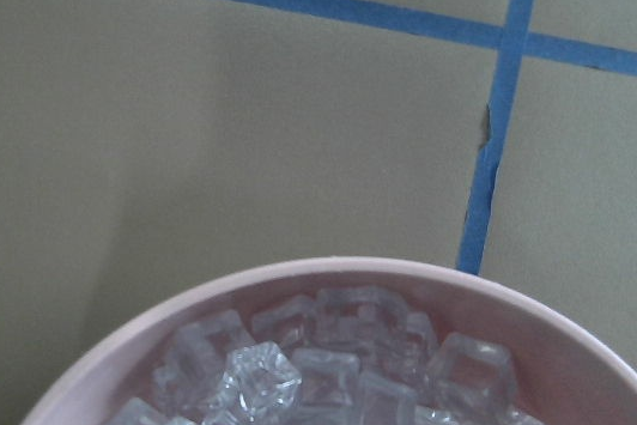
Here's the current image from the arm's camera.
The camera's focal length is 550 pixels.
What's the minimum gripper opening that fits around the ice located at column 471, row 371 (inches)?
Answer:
About 1.2 inches
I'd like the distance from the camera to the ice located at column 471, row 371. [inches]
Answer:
About 7.4 inches
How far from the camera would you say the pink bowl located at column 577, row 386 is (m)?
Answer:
About 0.161 metres
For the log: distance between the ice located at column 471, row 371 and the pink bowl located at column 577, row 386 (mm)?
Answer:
About 34 millimetres
